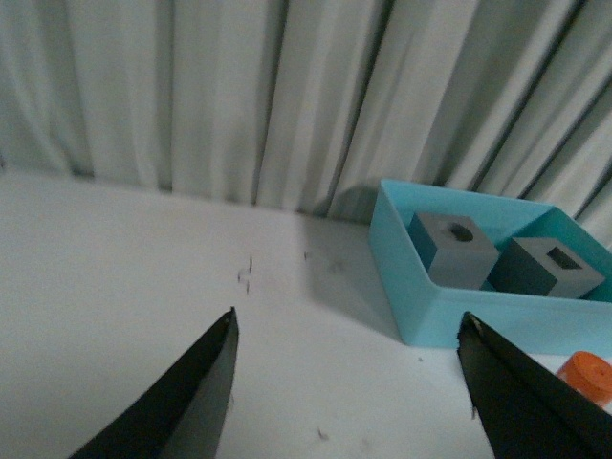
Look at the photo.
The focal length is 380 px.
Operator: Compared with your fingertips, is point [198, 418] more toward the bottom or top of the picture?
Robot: bottom
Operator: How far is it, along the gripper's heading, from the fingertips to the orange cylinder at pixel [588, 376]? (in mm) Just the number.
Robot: 168
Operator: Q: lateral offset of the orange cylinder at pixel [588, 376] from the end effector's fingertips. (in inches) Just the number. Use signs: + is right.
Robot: 10.3
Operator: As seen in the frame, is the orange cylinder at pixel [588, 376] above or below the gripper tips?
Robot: below
